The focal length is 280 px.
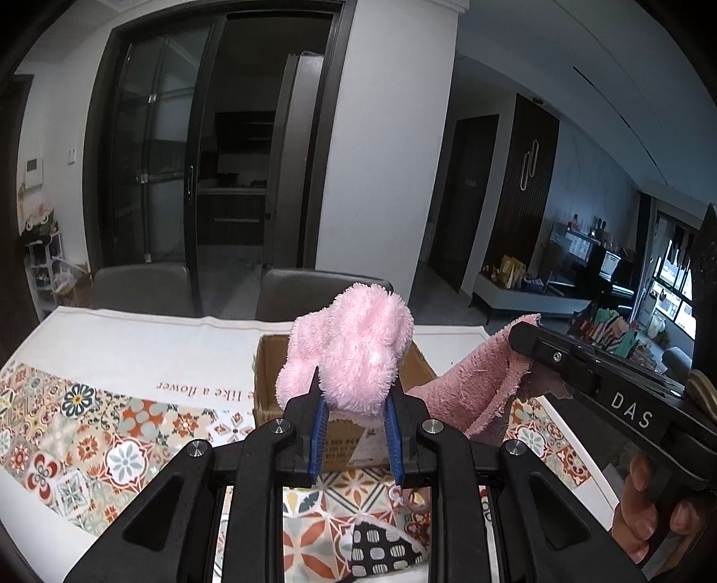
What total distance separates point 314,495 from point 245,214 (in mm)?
3259

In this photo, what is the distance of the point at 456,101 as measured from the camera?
2654mm

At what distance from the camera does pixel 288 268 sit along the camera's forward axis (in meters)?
0.734

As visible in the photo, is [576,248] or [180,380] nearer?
[180,380]

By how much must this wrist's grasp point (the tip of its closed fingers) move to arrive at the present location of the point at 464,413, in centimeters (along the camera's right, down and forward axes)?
(7.7, 4.1, 4.1)

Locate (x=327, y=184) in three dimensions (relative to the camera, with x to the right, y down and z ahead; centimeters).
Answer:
(-13.8, -60.4, 128.2)

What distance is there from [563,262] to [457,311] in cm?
161.5

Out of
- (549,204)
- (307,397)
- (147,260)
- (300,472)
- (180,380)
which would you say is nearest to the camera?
(300,472)

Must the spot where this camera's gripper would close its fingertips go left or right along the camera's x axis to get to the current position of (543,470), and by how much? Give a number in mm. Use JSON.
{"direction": "right", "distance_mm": 52}

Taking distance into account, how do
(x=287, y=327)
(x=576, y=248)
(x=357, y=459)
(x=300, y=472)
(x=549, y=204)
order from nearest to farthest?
(x=300, y=472) < (x=357, y=459) < (x=287, y=327) < (x=549, y=204) < (x=576, y=248)

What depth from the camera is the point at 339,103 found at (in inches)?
42.64

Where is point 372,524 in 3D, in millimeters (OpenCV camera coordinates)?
(19, 250, 242)

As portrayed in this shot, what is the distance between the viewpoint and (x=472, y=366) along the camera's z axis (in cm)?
17.1

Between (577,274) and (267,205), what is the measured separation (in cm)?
362.1

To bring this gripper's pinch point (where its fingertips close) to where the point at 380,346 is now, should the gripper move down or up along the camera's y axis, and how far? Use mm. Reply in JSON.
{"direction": "up", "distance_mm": 20}

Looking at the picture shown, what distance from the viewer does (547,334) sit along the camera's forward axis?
12.4 cm

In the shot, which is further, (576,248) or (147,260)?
(576,248)

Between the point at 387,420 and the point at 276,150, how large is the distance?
5.386ft

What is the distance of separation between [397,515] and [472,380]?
0.270 meters

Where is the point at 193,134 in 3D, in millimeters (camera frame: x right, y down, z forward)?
(-861, -907, 1074)

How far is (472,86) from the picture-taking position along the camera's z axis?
7.403 feet

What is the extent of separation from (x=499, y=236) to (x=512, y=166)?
724 mm

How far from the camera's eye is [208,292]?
2.141 m

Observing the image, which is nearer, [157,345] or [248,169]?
[157,345]

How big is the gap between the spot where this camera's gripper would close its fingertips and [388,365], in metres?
0.039

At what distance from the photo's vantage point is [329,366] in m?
0.095

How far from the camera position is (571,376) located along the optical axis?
0.086 metres
